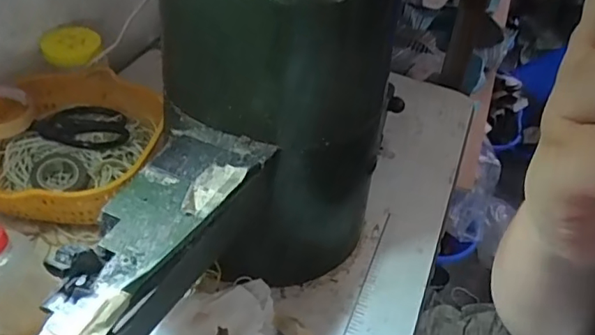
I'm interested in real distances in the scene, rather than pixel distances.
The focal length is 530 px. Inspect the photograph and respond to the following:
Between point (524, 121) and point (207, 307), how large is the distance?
1467 millimetres

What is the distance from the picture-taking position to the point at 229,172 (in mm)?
409

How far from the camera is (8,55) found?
25.15 inches

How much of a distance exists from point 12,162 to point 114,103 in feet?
0.468

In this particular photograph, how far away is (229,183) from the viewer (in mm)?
400

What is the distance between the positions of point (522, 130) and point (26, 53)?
1472mm

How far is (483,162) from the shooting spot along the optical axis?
1406 mm

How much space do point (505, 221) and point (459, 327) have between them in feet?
1.150

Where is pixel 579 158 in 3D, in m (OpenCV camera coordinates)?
(0.079, -0.002, 0.147)

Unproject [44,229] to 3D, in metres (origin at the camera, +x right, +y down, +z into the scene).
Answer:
(-0.270, 0.066, 0.577)

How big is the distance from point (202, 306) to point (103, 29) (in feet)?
1.476

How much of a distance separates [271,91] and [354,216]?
223 mm

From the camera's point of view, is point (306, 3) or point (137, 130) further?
point (137, 130)

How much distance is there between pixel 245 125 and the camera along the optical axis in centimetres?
43.2

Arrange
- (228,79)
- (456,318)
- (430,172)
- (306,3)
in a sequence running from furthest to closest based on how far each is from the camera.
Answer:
(456,318) → (430,172) → (228,79) → (306,3)

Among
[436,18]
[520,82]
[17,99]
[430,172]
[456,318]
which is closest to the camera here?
[17,99]

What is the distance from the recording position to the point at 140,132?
2.193 feet

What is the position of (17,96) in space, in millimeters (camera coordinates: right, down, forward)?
(-314, -80, 607)

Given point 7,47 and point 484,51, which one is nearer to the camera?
point 7,47

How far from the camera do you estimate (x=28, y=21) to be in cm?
65.5

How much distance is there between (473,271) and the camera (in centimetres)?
148.5

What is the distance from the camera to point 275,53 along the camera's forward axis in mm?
385

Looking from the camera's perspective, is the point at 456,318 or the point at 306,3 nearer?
the point at 306,3
